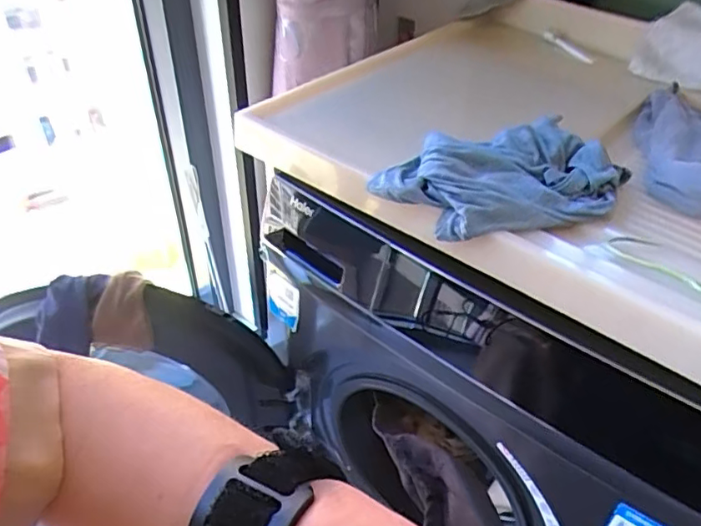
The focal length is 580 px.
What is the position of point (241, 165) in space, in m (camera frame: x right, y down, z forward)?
(-0.128, -0.114, 0.683)

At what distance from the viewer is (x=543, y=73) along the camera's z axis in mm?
869

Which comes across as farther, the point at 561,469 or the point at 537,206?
the point at 561,469

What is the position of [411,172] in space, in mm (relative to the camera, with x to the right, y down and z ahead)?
(57, -85, 545)

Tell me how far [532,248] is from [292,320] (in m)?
0.33

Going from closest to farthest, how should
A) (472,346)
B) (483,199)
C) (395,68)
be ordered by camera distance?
(483,199), (395,68), (472,346)

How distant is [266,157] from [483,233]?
9.95 inches

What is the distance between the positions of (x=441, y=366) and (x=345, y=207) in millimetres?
196

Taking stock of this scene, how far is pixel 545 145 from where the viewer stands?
589 mm

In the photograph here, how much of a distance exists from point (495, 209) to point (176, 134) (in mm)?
744

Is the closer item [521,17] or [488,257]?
[488,257]

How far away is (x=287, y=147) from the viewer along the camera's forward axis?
60.3cm

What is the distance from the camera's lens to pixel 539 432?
0.58 meters

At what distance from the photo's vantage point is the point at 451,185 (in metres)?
0.52

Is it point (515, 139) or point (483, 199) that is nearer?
point (483, 199)

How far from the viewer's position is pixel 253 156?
629 millimetres

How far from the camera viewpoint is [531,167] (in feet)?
1.88

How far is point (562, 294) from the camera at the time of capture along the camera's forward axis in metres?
0.50

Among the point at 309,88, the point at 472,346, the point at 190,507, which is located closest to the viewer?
the point at 190,507

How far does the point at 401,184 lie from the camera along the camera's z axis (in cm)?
52.7

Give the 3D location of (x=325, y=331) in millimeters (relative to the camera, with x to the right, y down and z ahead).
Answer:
(-30, 85, 718)

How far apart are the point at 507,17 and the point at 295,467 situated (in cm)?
81.4

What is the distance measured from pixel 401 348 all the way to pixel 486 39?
478mm
